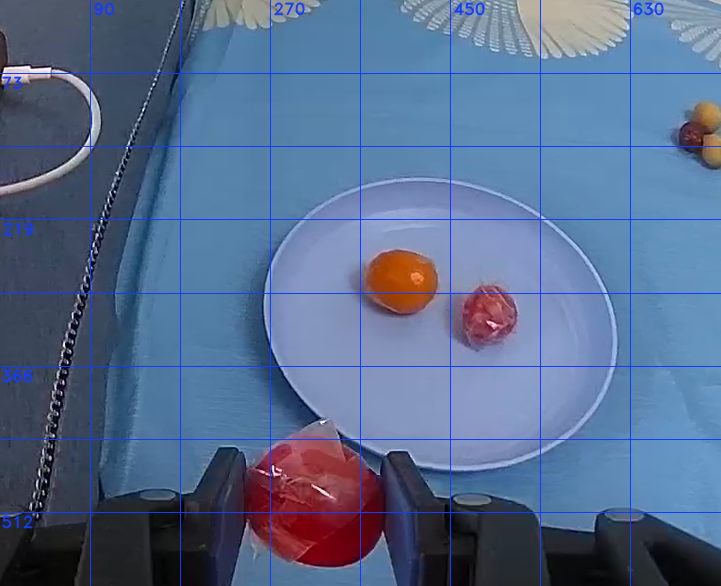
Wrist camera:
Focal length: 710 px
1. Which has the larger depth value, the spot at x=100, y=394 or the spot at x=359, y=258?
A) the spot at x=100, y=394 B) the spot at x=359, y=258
B
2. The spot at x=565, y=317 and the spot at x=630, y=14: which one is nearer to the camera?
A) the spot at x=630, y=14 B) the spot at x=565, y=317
B
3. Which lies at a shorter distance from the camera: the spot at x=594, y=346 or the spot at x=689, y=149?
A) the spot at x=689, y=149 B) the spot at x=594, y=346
B
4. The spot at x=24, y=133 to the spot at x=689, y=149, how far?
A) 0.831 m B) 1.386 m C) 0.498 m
C
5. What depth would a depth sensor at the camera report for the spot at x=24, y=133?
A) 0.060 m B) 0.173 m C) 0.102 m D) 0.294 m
D
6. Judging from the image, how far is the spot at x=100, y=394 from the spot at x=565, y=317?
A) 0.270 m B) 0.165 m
A
